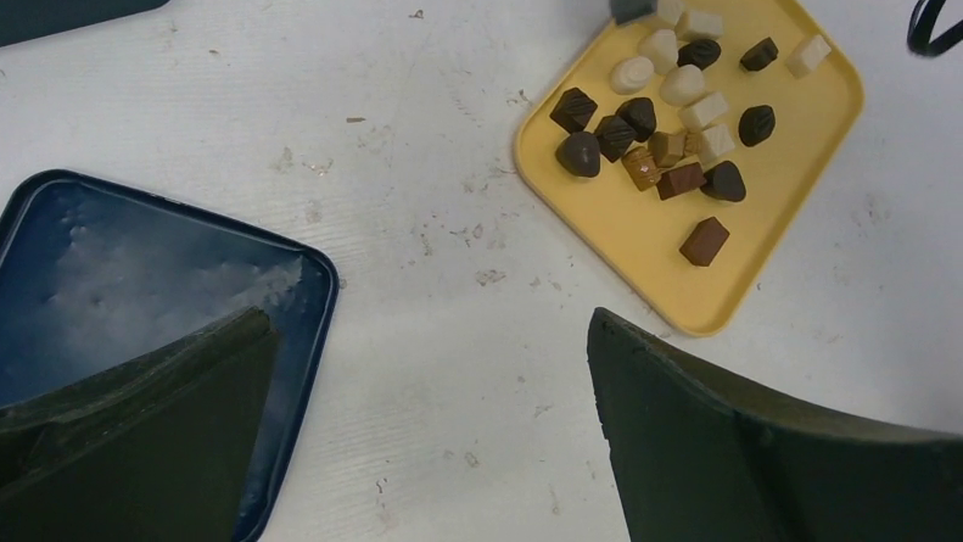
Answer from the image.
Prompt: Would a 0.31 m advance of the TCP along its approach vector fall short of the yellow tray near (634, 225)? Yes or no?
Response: No

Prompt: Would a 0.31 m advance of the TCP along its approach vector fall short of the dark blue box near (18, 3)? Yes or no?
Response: No

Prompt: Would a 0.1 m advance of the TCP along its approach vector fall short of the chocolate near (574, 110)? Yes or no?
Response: Yes

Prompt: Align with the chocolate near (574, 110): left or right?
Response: Going by the photo, right.

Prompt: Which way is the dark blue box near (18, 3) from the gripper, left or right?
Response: Left, no doubt.

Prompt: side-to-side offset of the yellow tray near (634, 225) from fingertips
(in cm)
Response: 14.9 cm right.

